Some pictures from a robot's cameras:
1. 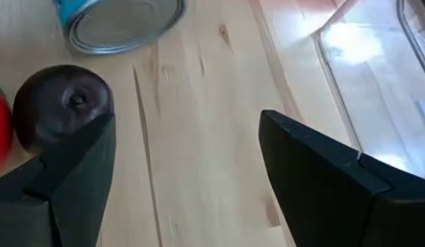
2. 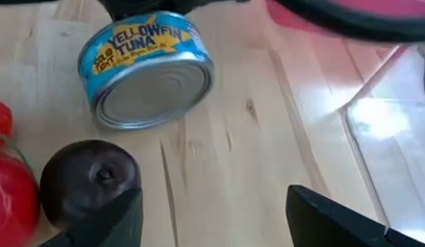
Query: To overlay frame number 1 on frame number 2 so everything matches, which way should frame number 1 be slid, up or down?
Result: down
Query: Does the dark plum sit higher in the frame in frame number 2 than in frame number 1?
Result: no
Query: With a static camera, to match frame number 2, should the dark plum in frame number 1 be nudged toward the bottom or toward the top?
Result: toward the bottom
